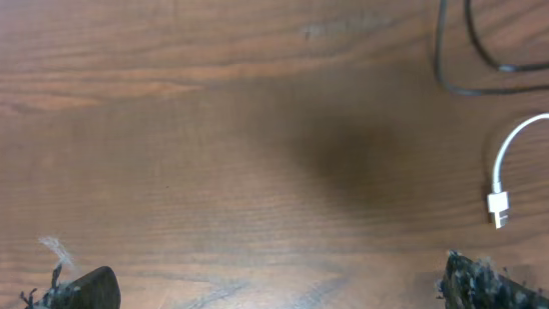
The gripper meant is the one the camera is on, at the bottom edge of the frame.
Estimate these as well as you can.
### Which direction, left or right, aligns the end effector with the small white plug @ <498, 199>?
right

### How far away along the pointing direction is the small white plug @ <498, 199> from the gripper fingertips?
approx. 0.149 meters

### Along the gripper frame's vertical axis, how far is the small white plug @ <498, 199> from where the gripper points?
0.046 meters down

